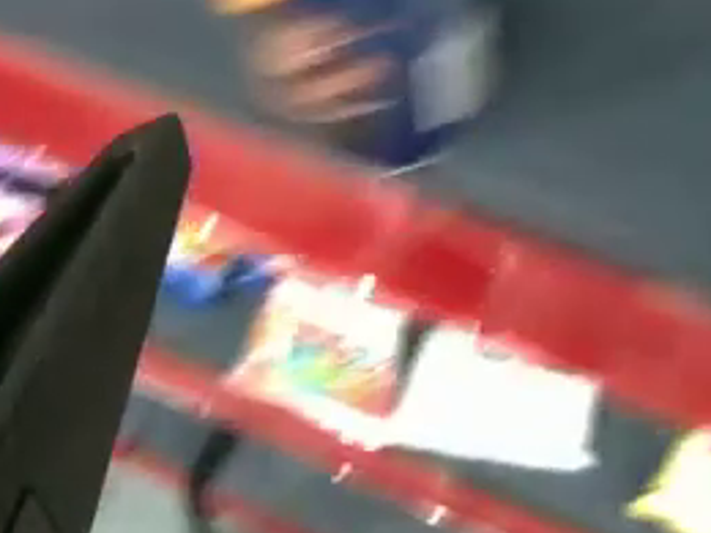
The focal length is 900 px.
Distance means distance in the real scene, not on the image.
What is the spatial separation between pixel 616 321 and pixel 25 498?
18.2cm

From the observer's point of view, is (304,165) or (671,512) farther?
(671,512)

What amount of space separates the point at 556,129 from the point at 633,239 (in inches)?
1.66

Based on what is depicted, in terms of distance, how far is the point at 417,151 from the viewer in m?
0.231

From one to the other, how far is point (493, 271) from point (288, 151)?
0.071 metres

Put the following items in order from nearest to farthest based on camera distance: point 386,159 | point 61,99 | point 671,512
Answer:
point 386,159, point 61,99, point 671,512

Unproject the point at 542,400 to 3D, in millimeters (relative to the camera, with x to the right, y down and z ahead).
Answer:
(132, 93, 623)

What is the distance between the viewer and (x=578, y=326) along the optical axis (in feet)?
0.791

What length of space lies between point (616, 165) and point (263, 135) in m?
0.105

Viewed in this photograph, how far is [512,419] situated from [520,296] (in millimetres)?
394

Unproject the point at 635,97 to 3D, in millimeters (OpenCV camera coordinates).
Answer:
(87, -52, 266)

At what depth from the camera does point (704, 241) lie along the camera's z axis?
241mm

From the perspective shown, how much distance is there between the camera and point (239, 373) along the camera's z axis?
0.683 m

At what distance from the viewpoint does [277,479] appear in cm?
106.2

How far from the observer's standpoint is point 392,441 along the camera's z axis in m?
0.645

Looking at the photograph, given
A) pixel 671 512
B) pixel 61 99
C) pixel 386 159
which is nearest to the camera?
pixel 386 159

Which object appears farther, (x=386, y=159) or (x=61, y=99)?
(x=61, y=99)

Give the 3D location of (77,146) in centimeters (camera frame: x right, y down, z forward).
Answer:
(-8.5, -3.8, 29.0)

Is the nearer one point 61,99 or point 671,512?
point 61,99

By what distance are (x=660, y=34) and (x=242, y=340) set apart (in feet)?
1.560

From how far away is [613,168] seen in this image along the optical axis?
10.00 inches

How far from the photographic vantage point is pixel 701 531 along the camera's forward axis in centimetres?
57.8

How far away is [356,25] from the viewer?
17.9 centimetres
